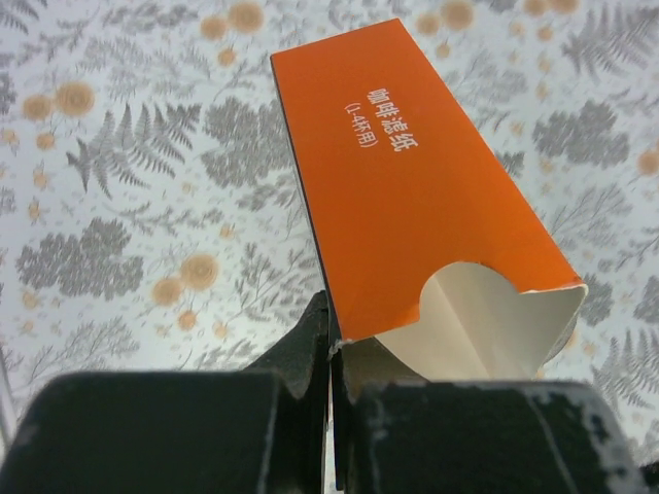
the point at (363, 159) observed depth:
11 cm
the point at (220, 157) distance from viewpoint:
46 cm
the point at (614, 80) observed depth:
52 cm
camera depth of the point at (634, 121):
51 cm
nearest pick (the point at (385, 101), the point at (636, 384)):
the point at (385, 101)
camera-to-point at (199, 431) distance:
3 cm
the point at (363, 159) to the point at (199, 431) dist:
9 cm
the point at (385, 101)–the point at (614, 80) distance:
55 cm
